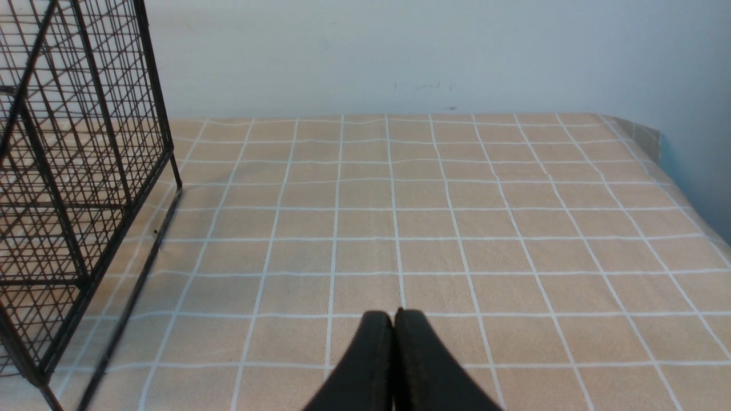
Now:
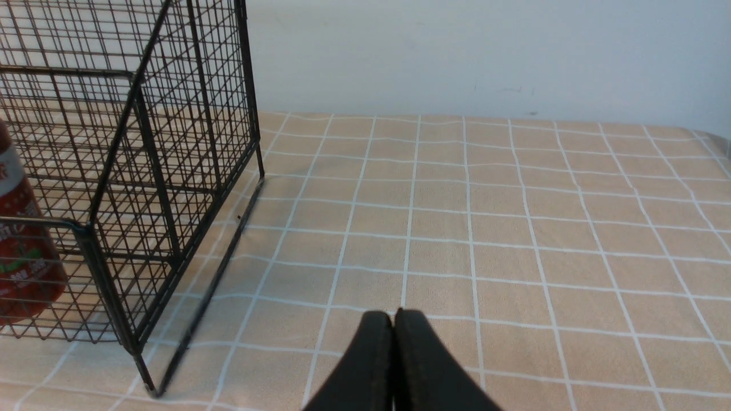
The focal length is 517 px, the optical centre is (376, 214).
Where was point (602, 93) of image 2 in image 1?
[515, 85]
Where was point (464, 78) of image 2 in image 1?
[382, 76]
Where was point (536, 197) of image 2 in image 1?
[458, 189]
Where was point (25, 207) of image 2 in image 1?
out of view
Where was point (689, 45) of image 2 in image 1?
[591, 35]
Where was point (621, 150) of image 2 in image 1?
[536, 139]
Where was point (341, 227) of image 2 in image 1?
[265, 233]
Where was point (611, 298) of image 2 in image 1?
[530, 281]
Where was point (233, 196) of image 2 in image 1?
[148, 210]
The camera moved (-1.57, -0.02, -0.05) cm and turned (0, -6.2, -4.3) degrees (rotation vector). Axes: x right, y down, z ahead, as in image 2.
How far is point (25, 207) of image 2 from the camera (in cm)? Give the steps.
Match in image 1: out of view, so can't triangulate
Depth by eye ≈ 26.7 cm
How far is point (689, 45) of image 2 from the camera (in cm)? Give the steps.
Match in image 1: (591, 35)
Lens distortion: small
With the camera's turn undone = (591, 35) rotated by (0, 6.2, 4.3) degrees = (674, 45)
Shift in x = 674 − 689 = -15 px
Pixels from centre = 674 − 376 = 298 px
Depth = (focal length × move right − pixels from centre × move ahead) ÷ shift = (517 × (-1.57) − 298 × (-0.05)) ÷ (-15) = (-811.69 − (-14.9)) ÷ (-15) = -796.79 ÷ (-15) = 53.1 cm
